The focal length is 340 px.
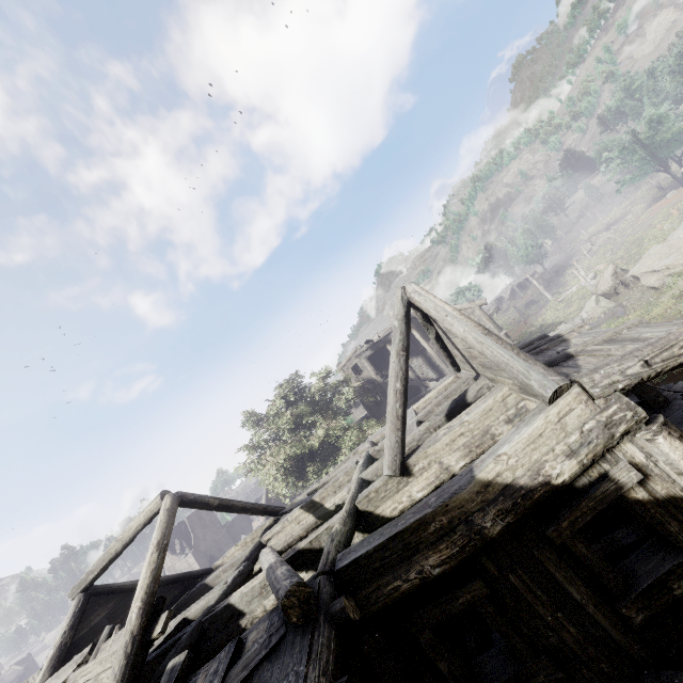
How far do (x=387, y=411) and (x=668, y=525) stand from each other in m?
4.67

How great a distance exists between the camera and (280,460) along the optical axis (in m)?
19.2

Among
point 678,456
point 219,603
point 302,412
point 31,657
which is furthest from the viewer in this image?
point 31,657

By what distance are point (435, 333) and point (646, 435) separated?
653cm

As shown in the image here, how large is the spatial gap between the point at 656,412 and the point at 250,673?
9898 millimetres

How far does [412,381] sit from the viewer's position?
87.2 feet

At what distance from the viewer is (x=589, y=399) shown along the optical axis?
4461 mm

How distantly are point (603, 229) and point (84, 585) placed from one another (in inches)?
2962

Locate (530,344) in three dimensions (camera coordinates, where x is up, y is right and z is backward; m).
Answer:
(-0.08, 5.82, -10.49)

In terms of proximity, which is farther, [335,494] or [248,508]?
[248,508]

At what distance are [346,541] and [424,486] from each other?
2005 millimetres

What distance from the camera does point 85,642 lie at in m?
10.1

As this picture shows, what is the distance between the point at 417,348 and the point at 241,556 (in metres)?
20.6

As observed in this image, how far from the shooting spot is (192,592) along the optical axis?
1226cm

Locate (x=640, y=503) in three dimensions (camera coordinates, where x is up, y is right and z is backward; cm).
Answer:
(-200, 370, -422)

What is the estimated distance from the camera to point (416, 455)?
23.7ft

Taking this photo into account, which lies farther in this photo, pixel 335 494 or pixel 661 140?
pixel 661 140

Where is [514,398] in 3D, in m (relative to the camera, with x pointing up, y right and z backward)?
(-1.16, 3.51, -6.91)

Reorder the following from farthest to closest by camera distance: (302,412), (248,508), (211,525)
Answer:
1. (211,525)
2. (302,412)
3. (248,508)

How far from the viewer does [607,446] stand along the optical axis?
14.2 ft

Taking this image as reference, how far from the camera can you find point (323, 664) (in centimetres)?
385

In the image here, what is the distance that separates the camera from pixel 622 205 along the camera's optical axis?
2474 inches
